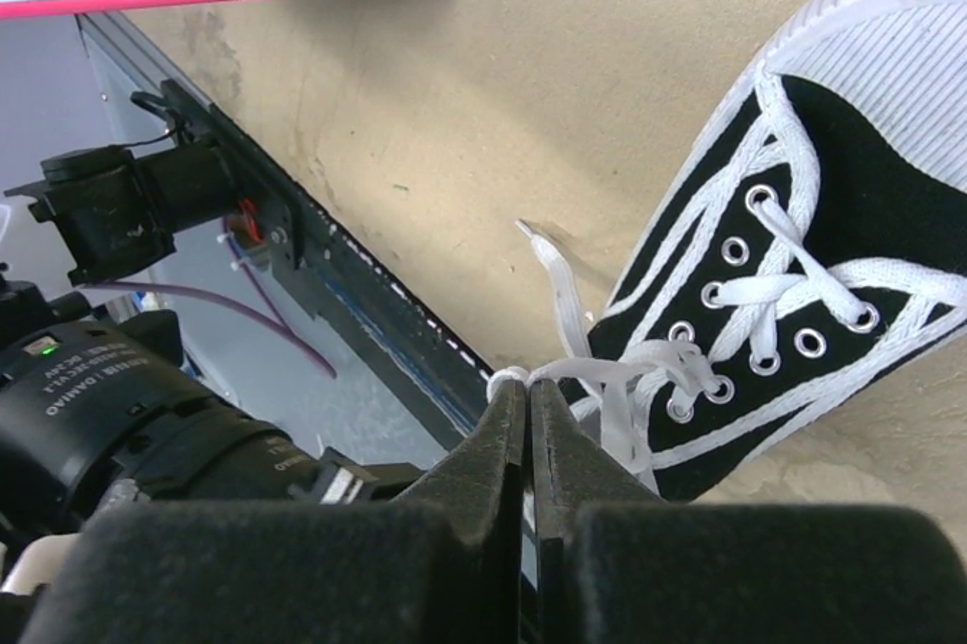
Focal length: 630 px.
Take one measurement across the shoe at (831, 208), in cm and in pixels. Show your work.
True size ≈ 8.5 cm
Opposite edges: (742, 76), (927, 349)
Size in pixels = √((927 - 742)² + (349 - 76)²) = 330 px
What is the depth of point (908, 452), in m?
0.221
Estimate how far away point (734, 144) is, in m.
0.169
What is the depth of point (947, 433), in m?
0.208
